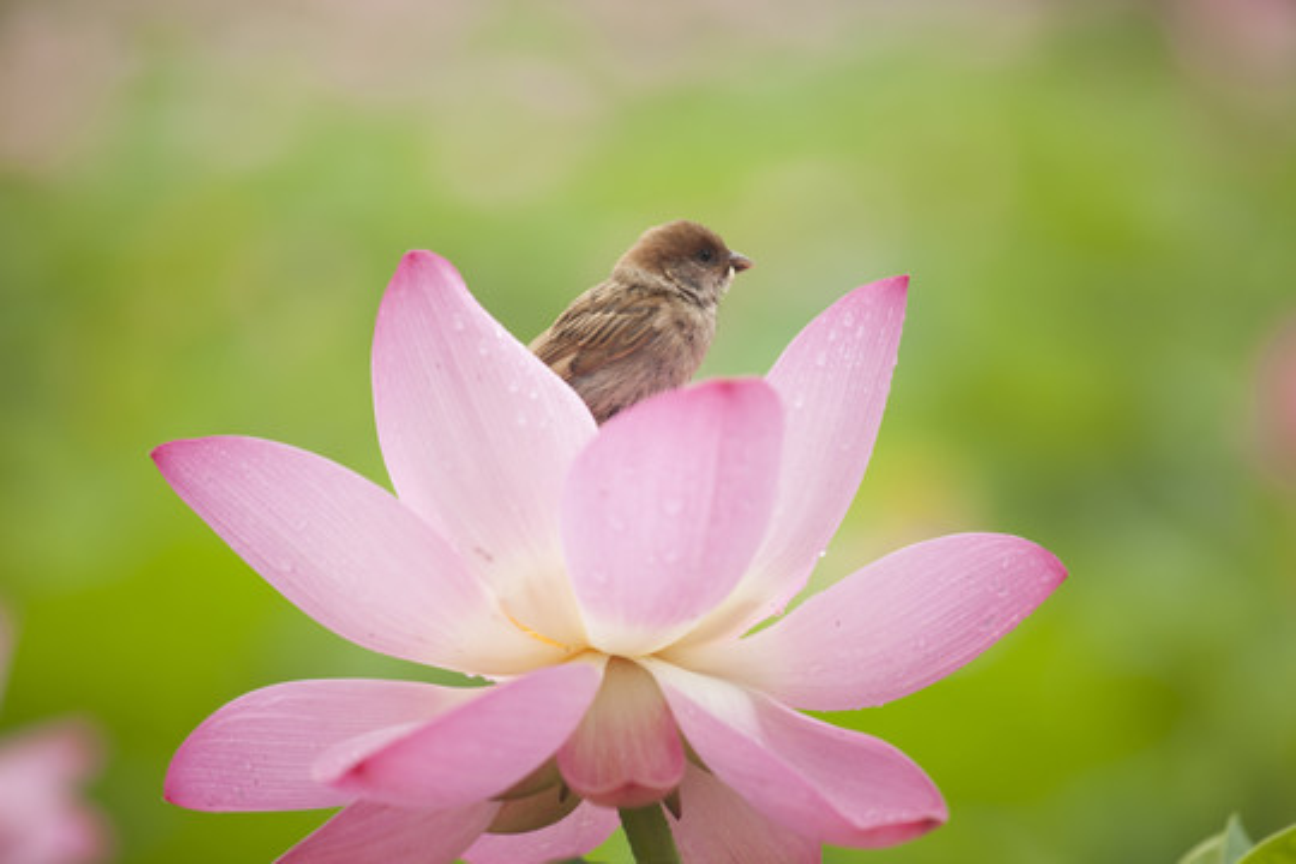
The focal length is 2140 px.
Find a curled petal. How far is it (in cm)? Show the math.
Location: (346, 553)
Endpoints: (159, 447), (543, 663)
Span in the image = √((543 − 159)² + (663 − 447)²) = 441 px
True span ≈ 12.0 cm
Distance from the camera = focal length × true span ÷ span in the image = 2140 × 12.0 ÷ 441 = 58.2 cm
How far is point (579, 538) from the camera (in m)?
0.567
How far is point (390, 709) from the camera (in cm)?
59.7
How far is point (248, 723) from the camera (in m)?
0.590
